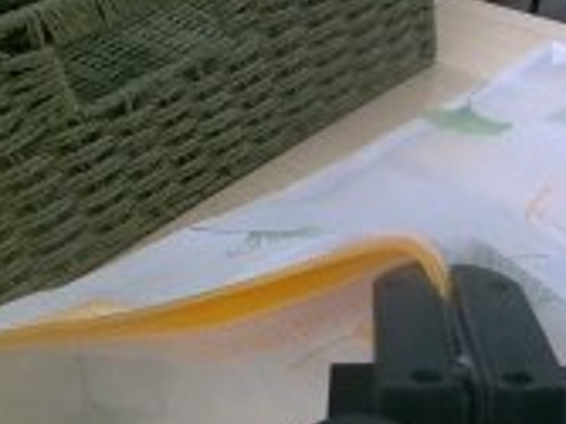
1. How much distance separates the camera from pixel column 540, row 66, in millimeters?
447 mm.
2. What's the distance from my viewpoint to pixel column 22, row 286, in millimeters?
345 mm.
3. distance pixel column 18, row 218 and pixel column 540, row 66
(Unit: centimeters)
30.9 cm.
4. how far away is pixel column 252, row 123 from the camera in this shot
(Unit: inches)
15.6 in.
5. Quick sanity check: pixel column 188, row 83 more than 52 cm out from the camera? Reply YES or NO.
NO.
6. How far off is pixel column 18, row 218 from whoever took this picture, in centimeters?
33.3 cm.
